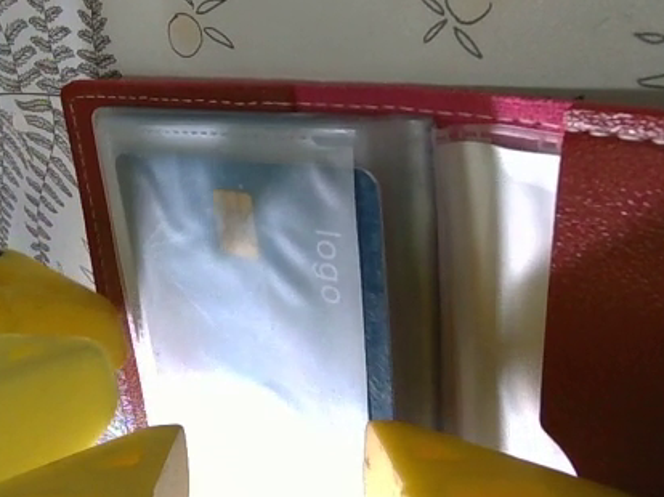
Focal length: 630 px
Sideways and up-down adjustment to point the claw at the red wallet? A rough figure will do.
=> right 0.05m, then up 0.03m
